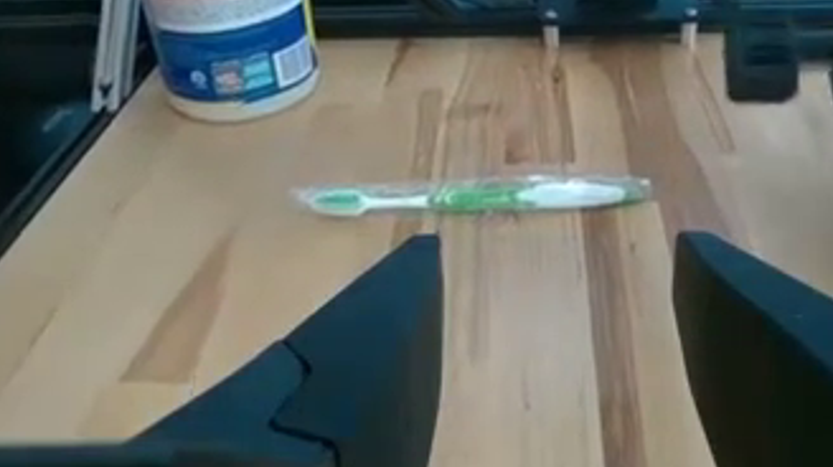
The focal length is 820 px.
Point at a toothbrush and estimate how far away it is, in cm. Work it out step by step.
Pixel: (509, 196)
Endpoints: (308, 203), (648, 190)
Span in the image = √((648 − 308)² + (203 − 190)²) = 340 px
Actual span ≈ 19.4 cm
Distance = focal length × actual span / span in the image = 820 × 19.4 / 340 = 46.8 cm
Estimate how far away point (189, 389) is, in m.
0.361
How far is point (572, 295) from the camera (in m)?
0.405
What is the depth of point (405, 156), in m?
0.512
